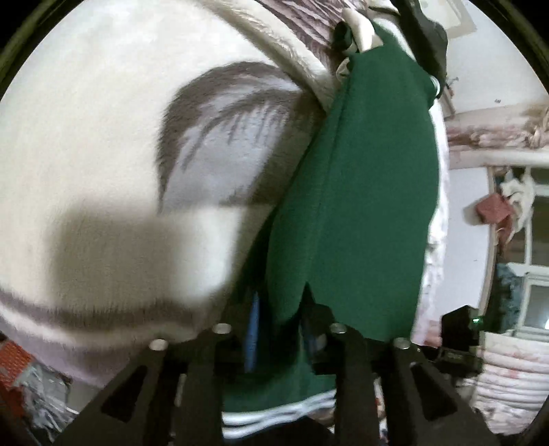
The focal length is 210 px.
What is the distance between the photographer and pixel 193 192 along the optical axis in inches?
4.47

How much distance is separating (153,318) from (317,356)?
0.097m

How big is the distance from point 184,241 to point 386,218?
7.02 inches

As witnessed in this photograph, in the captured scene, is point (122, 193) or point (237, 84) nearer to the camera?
point (122, 193)

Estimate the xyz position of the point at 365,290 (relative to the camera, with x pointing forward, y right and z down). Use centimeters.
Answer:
(18.5, 8.8, 5.6)

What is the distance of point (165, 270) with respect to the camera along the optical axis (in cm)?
10.7

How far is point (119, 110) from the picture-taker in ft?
0.264

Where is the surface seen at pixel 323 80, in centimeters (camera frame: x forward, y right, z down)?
(13.1, 3.8, -12.2)

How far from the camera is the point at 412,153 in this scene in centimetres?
19.2

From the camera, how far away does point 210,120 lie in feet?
0.373

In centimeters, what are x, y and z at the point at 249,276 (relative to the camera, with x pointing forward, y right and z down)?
(13.4, -1.7, 2.8)

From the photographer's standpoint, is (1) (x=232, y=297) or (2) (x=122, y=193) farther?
(1) (x=232, y=297)

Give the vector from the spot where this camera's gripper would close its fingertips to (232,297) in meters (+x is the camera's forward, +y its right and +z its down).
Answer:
(0.000, -0.028, 0.007)

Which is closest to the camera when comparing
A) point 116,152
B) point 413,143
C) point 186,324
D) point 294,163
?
point 116,152

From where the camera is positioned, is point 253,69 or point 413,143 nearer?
point 253,69

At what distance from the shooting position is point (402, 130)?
173mm

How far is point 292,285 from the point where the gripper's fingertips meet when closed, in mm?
30

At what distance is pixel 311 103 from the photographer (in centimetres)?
15.5

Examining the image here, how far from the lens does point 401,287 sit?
21.9 centimetres

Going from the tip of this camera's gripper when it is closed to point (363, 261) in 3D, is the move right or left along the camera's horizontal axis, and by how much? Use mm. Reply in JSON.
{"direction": "right", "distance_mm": 79}

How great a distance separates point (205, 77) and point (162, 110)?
0.129 ft

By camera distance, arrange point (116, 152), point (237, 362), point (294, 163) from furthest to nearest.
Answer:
1. point (294, 163)
2. point (116, 152)
3. point (237, 362)

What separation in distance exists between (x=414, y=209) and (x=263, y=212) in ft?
0.632

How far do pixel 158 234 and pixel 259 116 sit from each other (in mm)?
104

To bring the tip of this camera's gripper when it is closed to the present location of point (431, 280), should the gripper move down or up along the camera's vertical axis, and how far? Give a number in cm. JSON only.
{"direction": "down", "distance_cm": 8.4}

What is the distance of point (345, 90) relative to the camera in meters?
0.115

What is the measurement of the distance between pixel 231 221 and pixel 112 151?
87 mm
